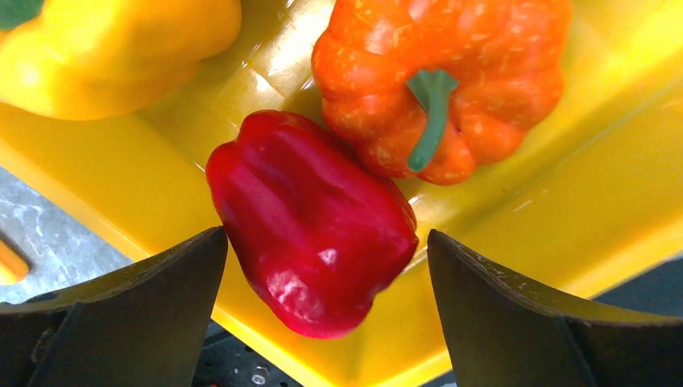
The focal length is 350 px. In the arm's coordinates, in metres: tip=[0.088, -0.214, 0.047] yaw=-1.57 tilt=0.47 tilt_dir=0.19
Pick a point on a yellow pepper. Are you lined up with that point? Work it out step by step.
Yellow pepper: at (96, 58)
Where the gripper would land: (326, 236)
Offset right in the image ≈ -0.054 m
Offset up in the image ≈ 0.073 m
Image right, in the arm's axes = (cos(yaw), sin(yaw)) = (cos(-1.57), sin(-1.57)) = (0.001, -1.000)
Image up, in the arm's axes = (-sin(yaw), cos(yaw)) = (1.000, 0.001)
Move = offset right · image right + offset up · image up = -0.054 · (0.001, -1.000) + 0.073 · (1.000, 0.001) = (0.073, 0.054) m
Target = tip + move = (0.088, -0.214) + (0.073, 0.054) = (0.161, -0.160) m
Distance to move = √(0.073² + 0.054²) = 0.091 m
Lined up (within 0.02 m)? 0.091 ≥ 0.02, so no
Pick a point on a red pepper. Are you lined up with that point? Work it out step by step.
Red pepper: at (319, 218)
Where the gripper would land: (326, 236)
Offset right in the image ≈ 0.001 m
Offset up in the image ≈ 0.023 m
Image right, in the arm's axes = (cos(yaw), sin(yaw)) = (cos(-1.57), sin(-1.57)) = (0.001, -1.000)
Image up, in the arm's axes = (-sin(yaw), cos(yaw)) = (1.000, 0.001)
Move = offset right · image right + offset up · image up = 0.001 · (0.001, -1.000) + 0.023 · (1.000, 0.001) = (0.023, -0.001) m
Target = tip + move = (0.088, -0.214) + (0.023, -0.001) = (0.111, -0.215) m
Distance to move = √(0.023² + (-0.001)²) = 0.023 m
Lined up (within 0.02 m)? 0.023 ≥ 0.02, so no
